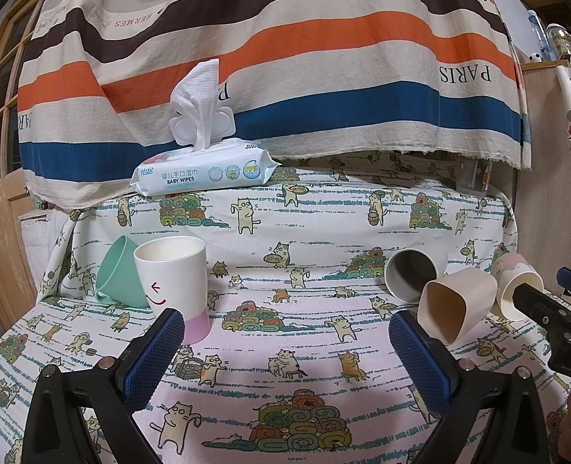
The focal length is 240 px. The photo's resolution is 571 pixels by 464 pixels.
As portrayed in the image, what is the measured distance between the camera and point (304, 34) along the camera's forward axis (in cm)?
30.6

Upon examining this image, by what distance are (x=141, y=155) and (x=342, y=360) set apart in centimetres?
44.0

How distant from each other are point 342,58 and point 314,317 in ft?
1.32

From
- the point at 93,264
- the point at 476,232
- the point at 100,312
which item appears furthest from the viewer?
the point at 476,232

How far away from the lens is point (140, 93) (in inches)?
12.41

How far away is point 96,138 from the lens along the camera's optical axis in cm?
28.6

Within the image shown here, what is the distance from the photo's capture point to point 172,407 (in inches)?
5.96

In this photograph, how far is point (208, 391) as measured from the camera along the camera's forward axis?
177 mm

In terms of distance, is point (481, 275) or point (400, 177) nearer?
point (481, 275)

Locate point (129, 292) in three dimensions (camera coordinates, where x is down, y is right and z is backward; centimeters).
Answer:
(7.9, -20.9, -27.3)

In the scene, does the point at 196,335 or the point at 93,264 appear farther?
the point at 93,264

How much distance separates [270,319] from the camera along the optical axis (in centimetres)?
28.9

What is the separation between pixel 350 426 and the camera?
14.1 cm

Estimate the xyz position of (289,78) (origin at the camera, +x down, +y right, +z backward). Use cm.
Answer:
(-25.3, 0.6, -34.5)

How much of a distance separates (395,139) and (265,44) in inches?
10.37

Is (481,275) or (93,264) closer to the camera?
(481,275)

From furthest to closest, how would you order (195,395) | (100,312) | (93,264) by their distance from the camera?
(93,264) → (100,312) → (195,395)

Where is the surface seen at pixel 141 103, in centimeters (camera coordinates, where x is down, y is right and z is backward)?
(-22.6, -24.8, -32.7)

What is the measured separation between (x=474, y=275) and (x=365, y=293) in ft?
0.54

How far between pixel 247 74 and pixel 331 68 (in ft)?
0.46

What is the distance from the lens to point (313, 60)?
0.33 meters

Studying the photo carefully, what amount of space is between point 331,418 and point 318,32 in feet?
1.65

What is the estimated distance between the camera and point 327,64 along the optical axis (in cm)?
32.8
